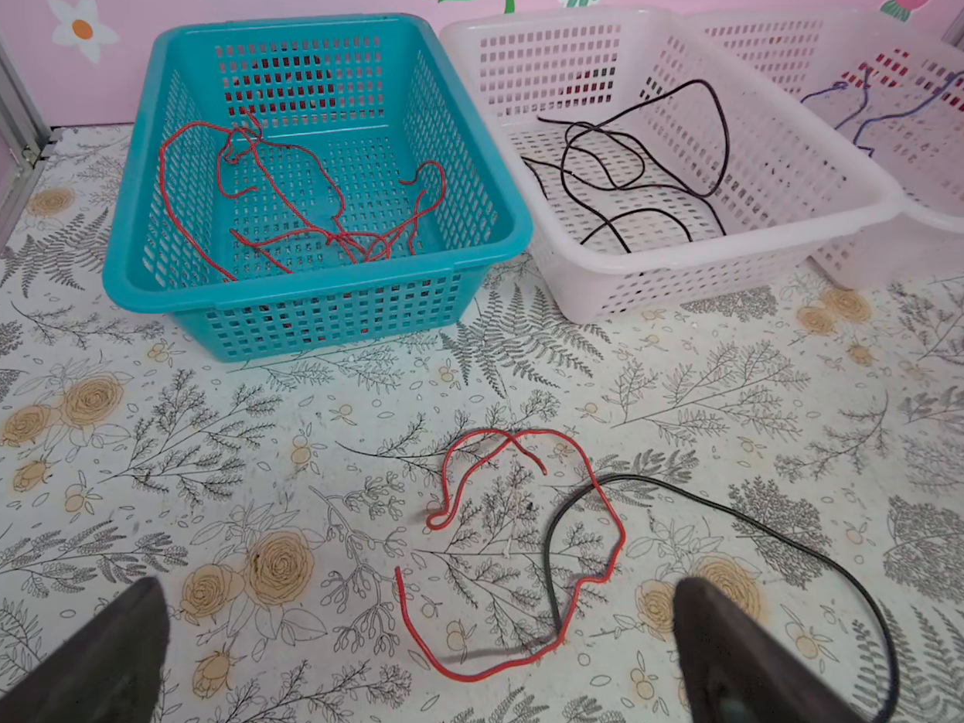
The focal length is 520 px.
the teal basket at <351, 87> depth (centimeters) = 56.4
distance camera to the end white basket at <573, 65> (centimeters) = 58.1
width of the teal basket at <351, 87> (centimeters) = 26.4
